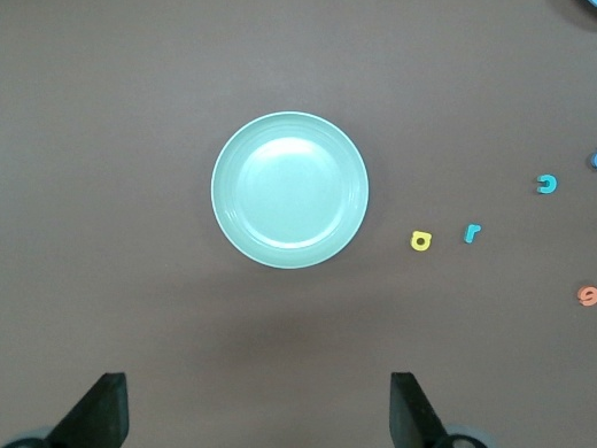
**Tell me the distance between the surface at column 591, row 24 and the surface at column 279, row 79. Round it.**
Approx. 0.40 meters

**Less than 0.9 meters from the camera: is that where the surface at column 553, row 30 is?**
Yep

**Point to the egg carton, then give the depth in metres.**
Can't see any egg carton

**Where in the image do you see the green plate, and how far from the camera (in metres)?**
column 289, row 188, 0.57 meters

